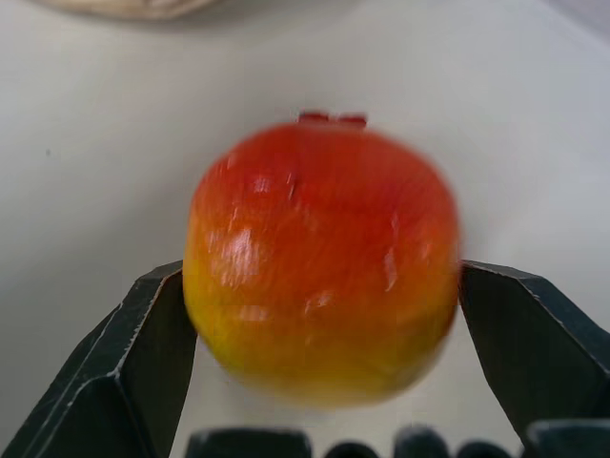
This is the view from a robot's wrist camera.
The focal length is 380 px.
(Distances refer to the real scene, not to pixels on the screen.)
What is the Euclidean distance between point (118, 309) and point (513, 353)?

approx. 0.078 metres

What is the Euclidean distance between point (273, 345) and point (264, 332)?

approx. 0.003 metres

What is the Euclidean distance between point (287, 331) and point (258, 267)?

approx. 0.012 metres

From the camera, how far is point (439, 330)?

approx. 0.072 metres

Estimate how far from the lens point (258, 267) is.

approx. 0.066 metres

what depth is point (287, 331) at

approx. 0.066 metres

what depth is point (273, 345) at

approx. 0.067 metres

